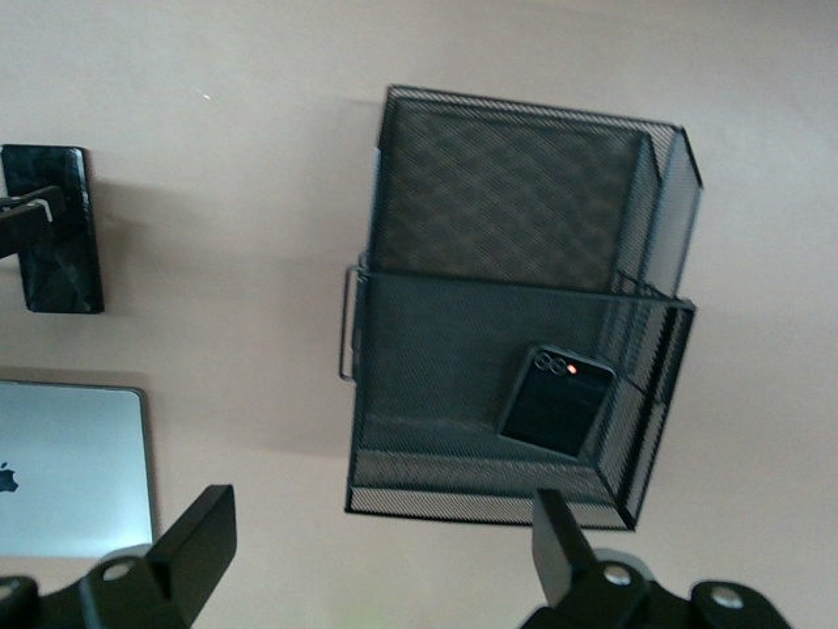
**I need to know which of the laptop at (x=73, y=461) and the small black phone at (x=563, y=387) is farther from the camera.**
the laptop

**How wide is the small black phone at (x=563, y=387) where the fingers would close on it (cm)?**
7.1 cm

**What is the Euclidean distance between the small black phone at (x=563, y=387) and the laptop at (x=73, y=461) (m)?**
0.522 m

